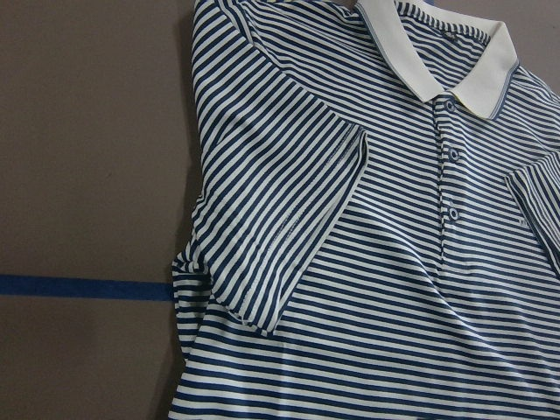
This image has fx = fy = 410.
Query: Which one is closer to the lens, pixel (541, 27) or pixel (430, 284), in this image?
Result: pixel (430, 284)
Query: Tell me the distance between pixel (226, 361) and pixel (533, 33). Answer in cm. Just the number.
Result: 48.2
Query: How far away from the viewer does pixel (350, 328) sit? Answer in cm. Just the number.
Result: 26.6
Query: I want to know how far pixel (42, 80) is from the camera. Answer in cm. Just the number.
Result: 24.1
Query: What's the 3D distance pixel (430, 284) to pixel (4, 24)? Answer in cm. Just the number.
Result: 32.4
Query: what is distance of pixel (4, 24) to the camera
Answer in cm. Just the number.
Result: 24.2
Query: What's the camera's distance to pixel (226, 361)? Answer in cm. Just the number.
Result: 23.0
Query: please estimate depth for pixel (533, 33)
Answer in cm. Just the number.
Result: 45.5
